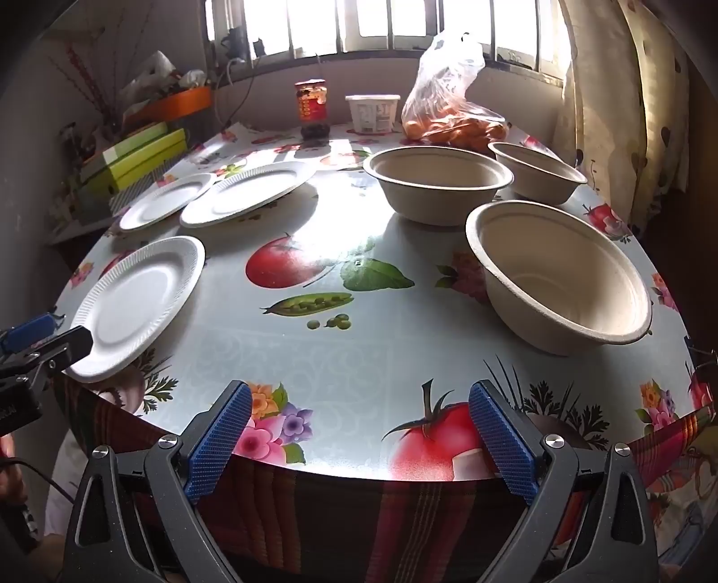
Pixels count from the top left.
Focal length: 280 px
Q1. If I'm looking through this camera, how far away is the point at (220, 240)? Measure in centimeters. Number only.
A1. 24.1

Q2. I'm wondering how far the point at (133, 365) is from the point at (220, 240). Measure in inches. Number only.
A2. 5.8

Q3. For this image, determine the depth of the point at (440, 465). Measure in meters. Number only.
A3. 0.099

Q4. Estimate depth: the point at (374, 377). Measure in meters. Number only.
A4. 0.136

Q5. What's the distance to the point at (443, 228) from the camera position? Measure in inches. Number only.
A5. 9.0

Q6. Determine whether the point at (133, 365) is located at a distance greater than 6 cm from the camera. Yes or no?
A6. Yes.

